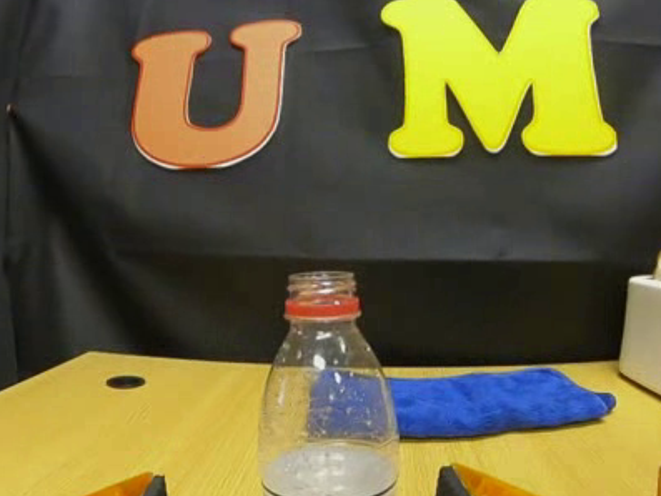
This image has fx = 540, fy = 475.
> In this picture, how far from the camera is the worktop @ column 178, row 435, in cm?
around 47 cm
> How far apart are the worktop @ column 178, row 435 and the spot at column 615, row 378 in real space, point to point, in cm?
around 55 cm
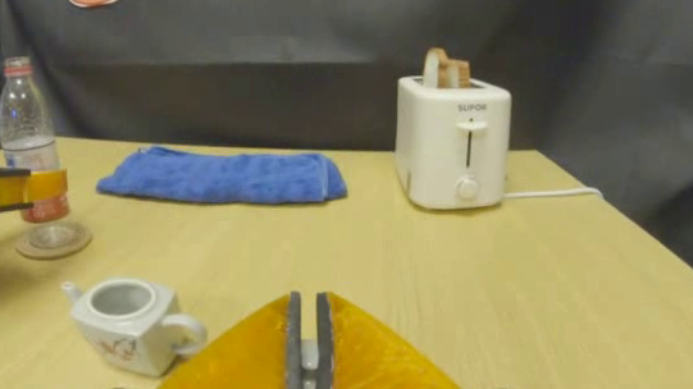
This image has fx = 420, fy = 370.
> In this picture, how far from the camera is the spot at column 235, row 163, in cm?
around 65 cm
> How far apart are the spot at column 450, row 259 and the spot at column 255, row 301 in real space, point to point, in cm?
around 20 cm
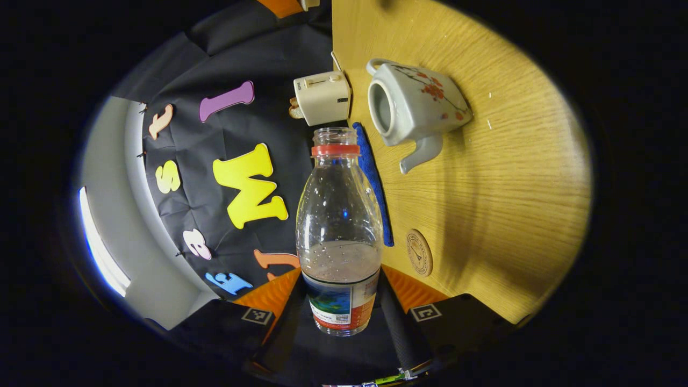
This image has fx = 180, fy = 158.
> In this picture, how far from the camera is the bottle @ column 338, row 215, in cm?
around 9 cm
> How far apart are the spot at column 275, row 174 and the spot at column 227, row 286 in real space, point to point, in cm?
around 88 cm
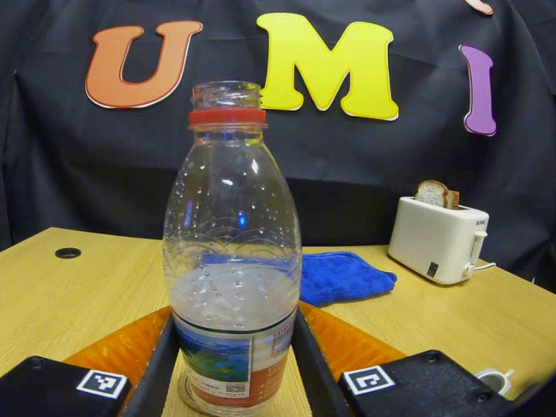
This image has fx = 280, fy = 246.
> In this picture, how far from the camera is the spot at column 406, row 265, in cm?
around 51 cm
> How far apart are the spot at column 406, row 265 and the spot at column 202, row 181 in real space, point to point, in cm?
around 53 cm
